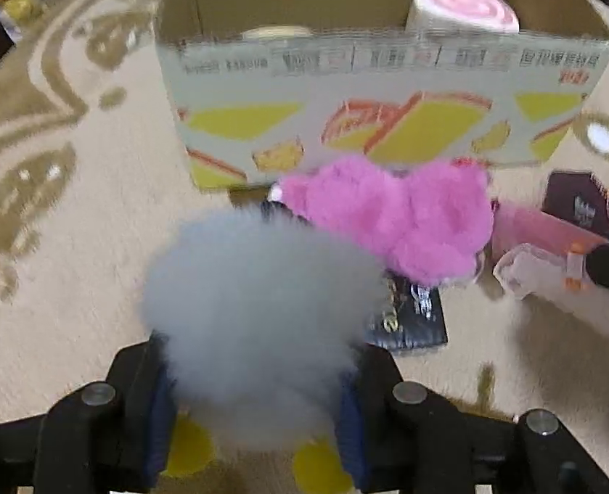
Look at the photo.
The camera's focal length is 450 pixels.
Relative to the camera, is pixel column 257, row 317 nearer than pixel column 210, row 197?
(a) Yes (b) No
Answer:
(a)
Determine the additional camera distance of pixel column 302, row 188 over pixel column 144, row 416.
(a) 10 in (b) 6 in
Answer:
(b)
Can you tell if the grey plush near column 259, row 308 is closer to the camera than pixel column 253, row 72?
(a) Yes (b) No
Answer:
(a)
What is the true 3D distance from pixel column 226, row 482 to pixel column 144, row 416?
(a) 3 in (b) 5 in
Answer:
(b)
